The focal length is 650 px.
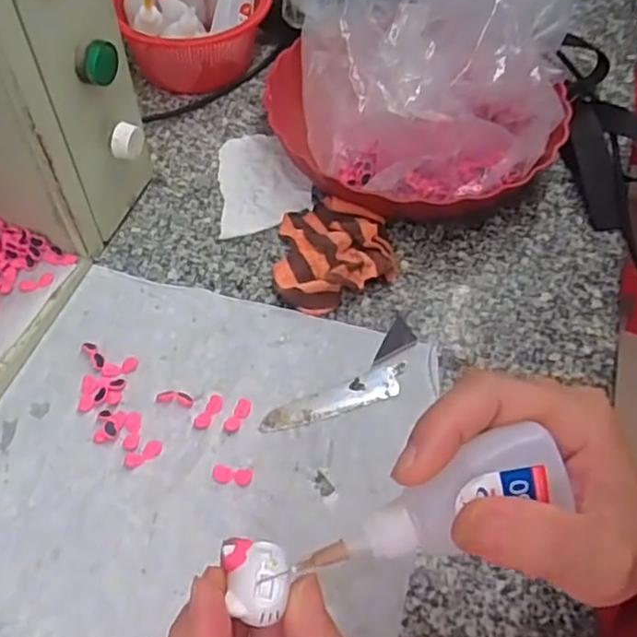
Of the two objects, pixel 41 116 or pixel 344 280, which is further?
pixel 344 280

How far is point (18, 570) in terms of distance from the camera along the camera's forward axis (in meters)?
0.365

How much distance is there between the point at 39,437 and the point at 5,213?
176 mm

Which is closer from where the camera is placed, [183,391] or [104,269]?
[183,391]

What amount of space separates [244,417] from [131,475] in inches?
3.10

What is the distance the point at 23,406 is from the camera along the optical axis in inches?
16.70

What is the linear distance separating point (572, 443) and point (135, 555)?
0.256 m

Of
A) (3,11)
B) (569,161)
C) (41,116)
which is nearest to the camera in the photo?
(3,11)

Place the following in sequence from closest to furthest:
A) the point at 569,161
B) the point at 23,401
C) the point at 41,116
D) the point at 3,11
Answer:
the point at 3,11 < the point at 41,116 < the point at 23,401 < the point at 569,161

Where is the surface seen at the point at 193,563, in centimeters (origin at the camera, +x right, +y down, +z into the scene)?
(-7.1, 13.8, 37.1)

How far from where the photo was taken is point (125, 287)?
0.483 metres

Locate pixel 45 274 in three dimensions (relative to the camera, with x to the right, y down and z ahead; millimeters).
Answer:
(-200, -33, 465)

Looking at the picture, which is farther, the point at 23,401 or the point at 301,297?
the point at 301,297

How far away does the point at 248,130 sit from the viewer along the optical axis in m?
0.590

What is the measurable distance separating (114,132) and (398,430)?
0.284m

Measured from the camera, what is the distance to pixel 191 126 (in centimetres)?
59.4

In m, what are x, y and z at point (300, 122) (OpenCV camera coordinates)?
(-0.015, -0.165, 0.540)

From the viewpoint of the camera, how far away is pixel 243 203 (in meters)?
0.536

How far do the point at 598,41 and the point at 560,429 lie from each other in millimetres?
600

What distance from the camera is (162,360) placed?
0.449 m

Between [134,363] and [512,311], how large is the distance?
27.2cm

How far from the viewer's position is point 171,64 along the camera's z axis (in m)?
0.590

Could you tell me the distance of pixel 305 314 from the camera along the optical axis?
1.552 ft
